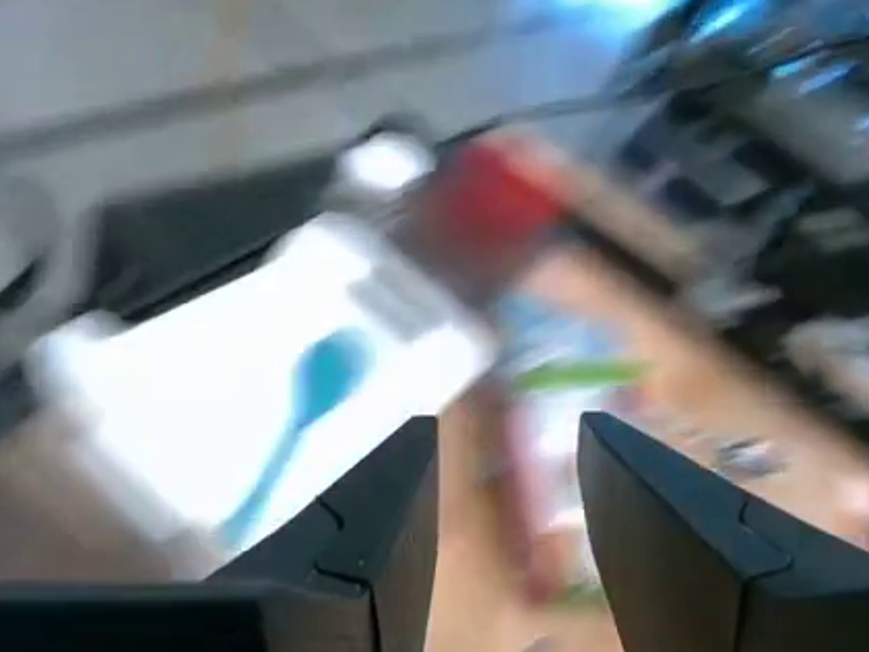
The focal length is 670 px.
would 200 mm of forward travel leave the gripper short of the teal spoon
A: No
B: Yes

B

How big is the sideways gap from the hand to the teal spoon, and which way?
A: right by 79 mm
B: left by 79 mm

B

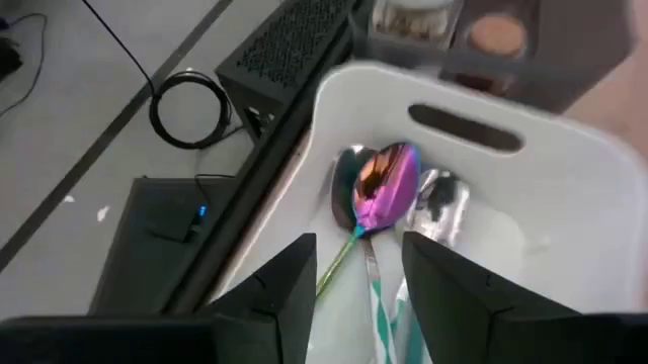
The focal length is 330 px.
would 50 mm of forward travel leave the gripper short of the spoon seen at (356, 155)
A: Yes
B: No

A

